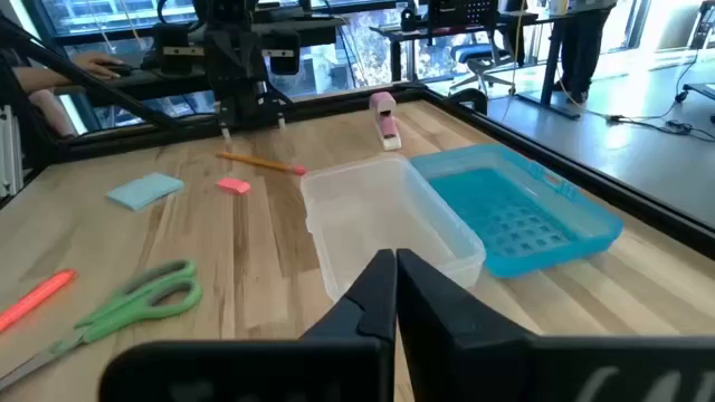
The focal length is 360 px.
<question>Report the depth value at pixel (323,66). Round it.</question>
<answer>The camera is 337 cm from pixel (323,66).</answer>
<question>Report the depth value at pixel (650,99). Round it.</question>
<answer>The camera is 310 cm from pixel (650,99).</answer>
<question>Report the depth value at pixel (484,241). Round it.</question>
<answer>The camera is 36 cm from pixel (484,241).</answer>
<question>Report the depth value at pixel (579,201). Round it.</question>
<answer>The camera is 36 cm from pixel (579,201).</answer>
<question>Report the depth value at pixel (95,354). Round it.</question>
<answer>The camera is 28 cm from pixel (95,354).</answer>
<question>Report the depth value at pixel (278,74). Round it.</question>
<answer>The camera is 56 cm from pixel (278,74).</answer>
